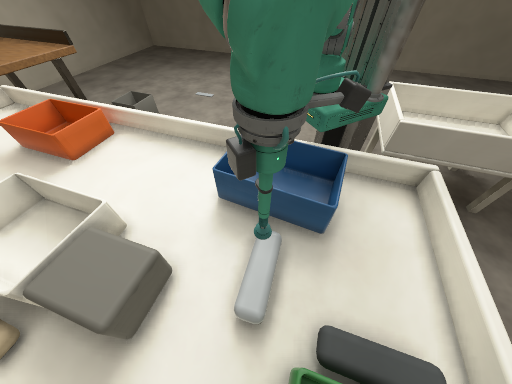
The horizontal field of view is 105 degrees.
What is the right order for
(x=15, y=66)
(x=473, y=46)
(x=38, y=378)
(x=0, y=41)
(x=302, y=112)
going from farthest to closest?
(x=473, y=46), (x=0, y=41), (x=15, y=66), (x=38, y=378), (x=302, y=112)

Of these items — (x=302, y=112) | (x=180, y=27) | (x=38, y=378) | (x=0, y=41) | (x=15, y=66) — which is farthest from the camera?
(x=180, y=27)

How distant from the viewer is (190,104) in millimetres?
2828

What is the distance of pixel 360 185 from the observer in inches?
28.08

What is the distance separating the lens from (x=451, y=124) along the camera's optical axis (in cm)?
162.5

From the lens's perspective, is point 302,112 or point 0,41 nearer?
point 302,112

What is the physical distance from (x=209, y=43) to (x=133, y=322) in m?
5.572

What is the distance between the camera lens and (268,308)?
45.5cm

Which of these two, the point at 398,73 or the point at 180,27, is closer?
the point at 398,73

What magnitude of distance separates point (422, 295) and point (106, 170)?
1067 millimetres

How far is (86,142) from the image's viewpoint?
81.9 centimetres

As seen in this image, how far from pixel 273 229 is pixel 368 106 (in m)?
0.602

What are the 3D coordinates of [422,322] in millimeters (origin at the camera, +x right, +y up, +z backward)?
(368, -289, -438)

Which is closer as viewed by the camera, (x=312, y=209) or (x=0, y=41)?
(x=312, y=209)

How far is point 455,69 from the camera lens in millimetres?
3543

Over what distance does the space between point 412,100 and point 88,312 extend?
7.631 ft

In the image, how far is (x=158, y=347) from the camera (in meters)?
0.408

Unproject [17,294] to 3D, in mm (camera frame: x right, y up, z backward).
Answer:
(-456, -196, -379)

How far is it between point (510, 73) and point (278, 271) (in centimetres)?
559.0

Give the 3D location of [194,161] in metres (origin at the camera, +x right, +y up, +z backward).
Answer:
(-0.248, 0.123, -0.798)

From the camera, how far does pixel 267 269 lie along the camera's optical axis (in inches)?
18.30

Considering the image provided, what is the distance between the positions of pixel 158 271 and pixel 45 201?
0.540 meters

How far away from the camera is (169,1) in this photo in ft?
13.747
